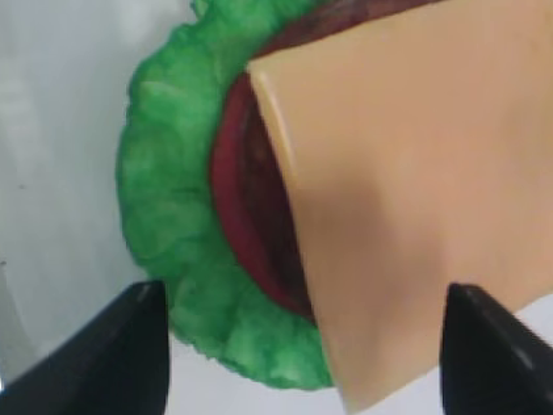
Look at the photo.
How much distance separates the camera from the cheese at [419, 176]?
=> 15.1 cm
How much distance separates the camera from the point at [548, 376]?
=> 8.4 cm
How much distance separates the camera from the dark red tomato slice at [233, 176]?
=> 15.1 cm
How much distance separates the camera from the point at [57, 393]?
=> 8.3 cm
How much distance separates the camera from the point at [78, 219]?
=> 16.5 cm
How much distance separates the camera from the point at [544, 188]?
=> 16.9 cm
